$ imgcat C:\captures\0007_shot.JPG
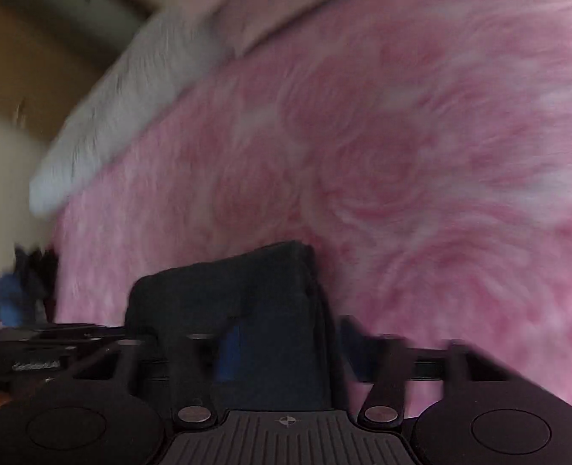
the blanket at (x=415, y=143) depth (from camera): 19 centimeters
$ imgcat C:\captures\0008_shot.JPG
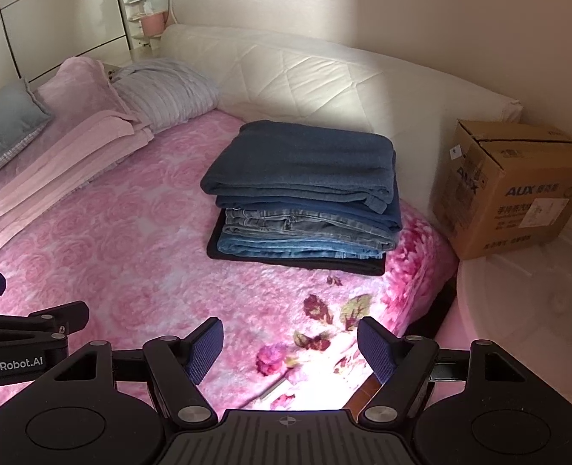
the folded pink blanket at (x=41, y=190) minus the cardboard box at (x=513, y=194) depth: 30 centimeters
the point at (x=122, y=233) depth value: 73 centimeters
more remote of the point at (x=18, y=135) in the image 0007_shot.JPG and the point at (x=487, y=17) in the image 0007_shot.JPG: the point at (x=18, y=135) in the image 0007_shot.JPG
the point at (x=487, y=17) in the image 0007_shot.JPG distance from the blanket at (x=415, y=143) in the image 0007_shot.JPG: 16 centimeters
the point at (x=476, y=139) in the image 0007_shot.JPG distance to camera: 16 centimeters
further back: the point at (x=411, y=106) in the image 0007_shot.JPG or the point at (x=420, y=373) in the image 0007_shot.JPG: the point at (x=411, y=106) in the image 0007_shot.JPG
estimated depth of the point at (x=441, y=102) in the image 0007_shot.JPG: 19 centimeters
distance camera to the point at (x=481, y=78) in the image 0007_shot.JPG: 18 centimeters
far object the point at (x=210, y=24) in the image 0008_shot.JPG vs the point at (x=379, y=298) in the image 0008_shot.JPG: the point at (x=210, y=24) in the image 0008_shot.JPG
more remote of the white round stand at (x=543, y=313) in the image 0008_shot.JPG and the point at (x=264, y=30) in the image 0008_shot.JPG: the point at (x=264, y=30) in the image 0008_shot.JPG
